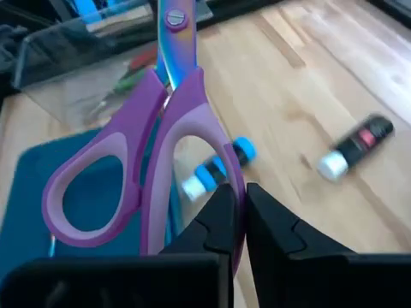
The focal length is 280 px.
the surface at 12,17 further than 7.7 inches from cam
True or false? true
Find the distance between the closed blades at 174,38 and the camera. approximately 4.6 inches
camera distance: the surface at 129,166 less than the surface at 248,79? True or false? true
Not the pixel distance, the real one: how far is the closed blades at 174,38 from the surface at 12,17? approximately 19.5 inches
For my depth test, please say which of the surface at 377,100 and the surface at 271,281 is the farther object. the surface at 377,100
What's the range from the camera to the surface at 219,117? approximately 16.4 inches
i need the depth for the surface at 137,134 approximately 4.4 inches
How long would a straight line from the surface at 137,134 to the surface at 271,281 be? approximately 2.8 inches
